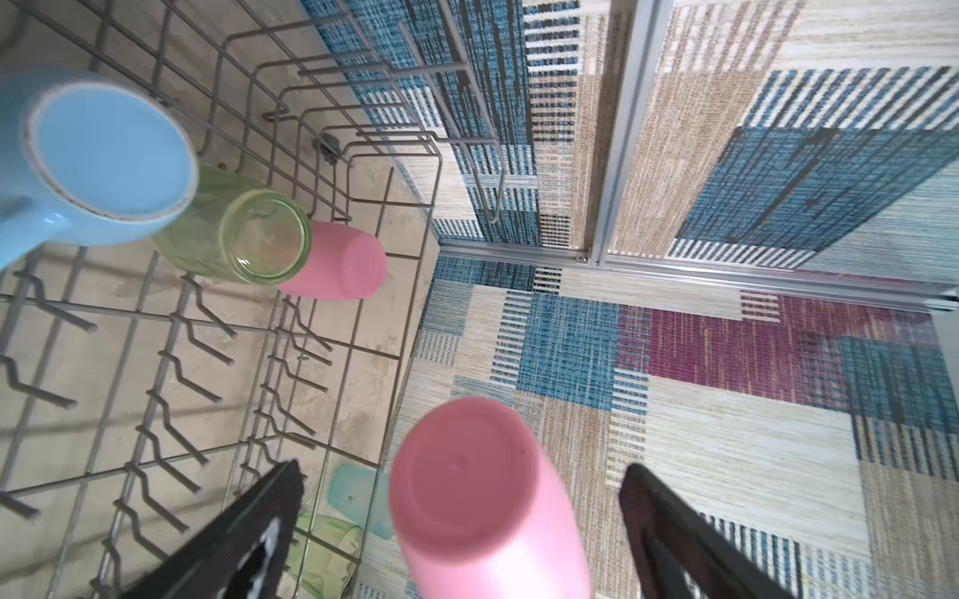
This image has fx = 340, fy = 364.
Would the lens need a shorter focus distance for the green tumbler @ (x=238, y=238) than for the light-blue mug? No.
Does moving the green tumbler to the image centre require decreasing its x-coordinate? No.
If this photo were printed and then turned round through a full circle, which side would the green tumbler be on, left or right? Left.
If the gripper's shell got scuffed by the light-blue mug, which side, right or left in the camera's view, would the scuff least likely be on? Right.
